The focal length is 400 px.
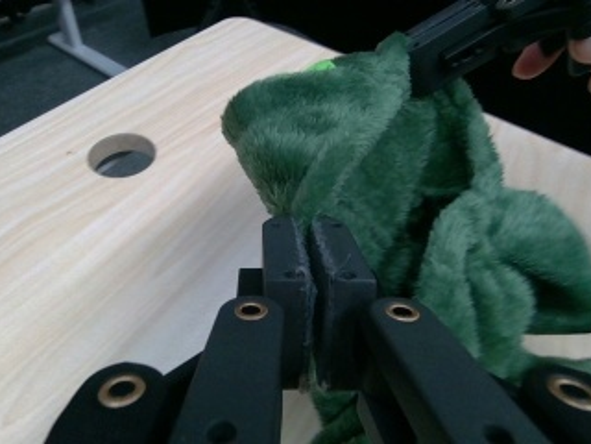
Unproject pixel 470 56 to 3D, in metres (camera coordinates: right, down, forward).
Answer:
(0.070, -0.067, 0.167)

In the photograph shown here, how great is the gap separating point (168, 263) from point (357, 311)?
181 millimetres

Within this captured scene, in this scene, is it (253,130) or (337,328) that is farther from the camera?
(253,130)

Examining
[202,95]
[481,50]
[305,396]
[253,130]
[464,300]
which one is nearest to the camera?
[464,300]

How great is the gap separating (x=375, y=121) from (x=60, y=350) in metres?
0.19

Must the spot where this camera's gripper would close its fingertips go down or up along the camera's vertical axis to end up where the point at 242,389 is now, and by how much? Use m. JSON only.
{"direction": "down", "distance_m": 0.016}

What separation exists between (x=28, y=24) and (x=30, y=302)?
1.87 metres

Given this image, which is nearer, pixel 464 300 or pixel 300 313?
pixel 300 313

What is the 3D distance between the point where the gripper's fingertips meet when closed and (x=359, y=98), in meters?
0.05

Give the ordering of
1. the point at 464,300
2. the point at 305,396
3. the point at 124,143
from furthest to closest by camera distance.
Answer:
the point at 124,143 > the point at 305,396 > the point at 464,300

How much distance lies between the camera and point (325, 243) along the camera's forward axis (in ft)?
0.31

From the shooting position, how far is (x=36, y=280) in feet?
0.72

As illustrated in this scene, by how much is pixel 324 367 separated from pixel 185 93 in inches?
12.51

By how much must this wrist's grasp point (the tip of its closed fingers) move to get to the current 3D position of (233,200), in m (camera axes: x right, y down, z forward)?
(-0.045, -0.021, 0.164)

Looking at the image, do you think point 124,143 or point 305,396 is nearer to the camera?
point 305,396

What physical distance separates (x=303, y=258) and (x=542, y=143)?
0.36 meters

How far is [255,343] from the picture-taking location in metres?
0.06

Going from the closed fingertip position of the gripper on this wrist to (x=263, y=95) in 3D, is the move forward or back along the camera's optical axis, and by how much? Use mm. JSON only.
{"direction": "forward", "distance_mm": 21}

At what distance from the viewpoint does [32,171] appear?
0.27 m

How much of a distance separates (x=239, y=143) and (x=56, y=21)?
76.49 inches

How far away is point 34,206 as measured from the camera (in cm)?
25.0

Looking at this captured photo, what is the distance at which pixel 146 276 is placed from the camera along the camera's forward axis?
23.0 centimetres

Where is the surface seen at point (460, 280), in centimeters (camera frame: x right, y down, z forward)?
(4.6, 1.6, 11.5)

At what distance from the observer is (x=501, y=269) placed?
0.13 metres

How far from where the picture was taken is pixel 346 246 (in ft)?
0.30

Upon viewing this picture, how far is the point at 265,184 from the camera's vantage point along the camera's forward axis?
134 mm

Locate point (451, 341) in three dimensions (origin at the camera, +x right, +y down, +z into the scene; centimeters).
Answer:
(2.5, 1.9, 6.6)
